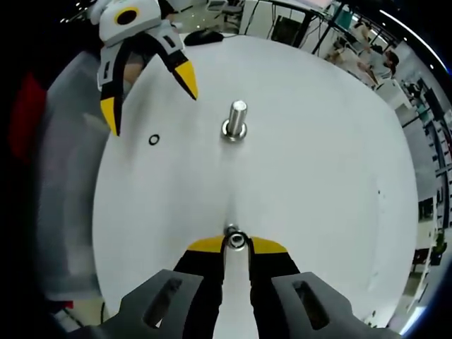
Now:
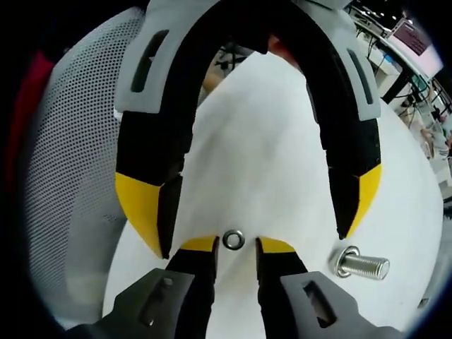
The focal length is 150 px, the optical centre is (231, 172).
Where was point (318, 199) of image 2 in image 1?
[200, 105]
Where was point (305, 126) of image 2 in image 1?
hidden
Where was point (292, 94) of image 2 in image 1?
hidden
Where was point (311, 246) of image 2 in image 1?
[203, 128]
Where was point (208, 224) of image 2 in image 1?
[141, 138]
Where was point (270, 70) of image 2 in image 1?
hidden
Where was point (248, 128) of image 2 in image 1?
[155, 90]
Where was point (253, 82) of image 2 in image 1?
[157, 68]
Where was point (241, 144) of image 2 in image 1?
[152, 98]
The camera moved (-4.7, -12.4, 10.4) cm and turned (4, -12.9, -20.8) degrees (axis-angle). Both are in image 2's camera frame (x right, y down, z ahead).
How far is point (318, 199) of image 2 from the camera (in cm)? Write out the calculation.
Same point in image 1: (200, 105)
Lens distortion: too large to triangulate
Depth by eye ≈ 13.2 cm
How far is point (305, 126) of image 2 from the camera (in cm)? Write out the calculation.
Same point in image 1: hidden, so can't triangulate
Depth by eye ≈ 16.0 cm
